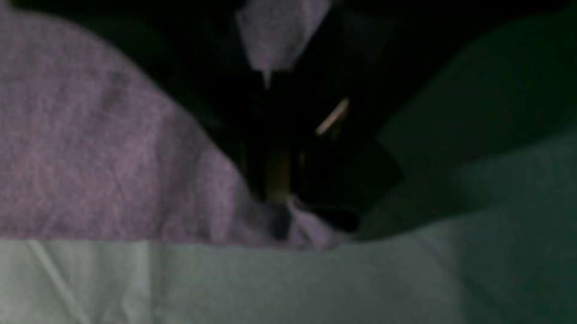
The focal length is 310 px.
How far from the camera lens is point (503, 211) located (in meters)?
0.098

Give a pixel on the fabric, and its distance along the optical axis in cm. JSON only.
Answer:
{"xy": [54, 127], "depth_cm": 20.4}

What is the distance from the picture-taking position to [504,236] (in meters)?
0.098

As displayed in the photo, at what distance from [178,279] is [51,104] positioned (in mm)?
148

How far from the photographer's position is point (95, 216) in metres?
0.185

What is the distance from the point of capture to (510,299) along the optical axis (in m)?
0.097

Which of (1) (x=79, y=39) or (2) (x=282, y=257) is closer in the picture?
(2) (x=282, y=257)

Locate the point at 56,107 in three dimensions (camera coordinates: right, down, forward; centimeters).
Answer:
(-15.0, -3.5, 20.4)

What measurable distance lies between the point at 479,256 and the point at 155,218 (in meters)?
0.142

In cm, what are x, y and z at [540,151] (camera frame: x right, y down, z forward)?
(7.5, -0.3, 9.6)

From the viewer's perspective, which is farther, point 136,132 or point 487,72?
point 136,132

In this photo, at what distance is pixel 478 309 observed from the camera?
10.0cm

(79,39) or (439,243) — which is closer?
(439,243)

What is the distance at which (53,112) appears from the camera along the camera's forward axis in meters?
0.205

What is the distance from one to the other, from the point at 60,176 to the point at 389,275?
203 mm

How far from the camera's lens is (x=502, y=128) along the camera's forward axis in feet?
0.330

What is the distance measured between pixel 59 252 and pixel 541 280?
0.794ft

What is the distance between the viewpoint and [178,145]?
15.8cm
